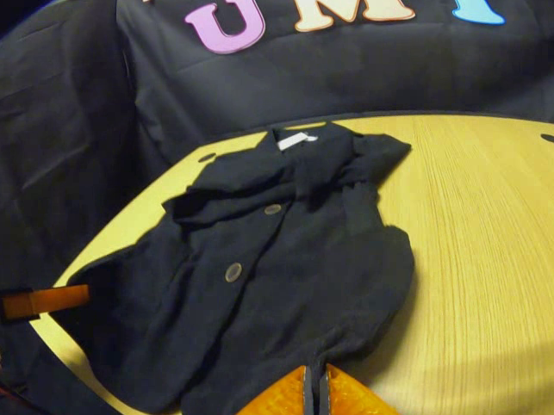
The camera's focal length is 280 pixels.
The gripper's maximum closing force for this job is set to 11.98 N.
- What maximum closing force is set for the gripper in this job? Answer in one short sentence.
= The maximum closing force is set to 11.98 N.
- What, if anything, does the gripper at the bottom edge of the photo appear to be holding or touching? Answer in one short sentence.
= It appears to be at the lower edge of the dark garment, but it isn't clear whether it is gripping it.
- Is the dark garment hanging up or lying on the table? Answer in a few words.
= Lying on the table
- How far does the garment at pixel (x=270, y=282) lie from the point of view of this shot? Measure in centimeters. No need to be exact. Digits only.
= 25
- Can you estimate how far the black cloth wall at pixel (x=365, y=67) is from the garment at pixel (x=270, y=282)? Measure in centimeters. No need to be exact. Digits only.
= 81
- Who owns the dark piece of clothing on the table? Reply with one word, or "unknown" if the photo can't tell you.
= Unknown
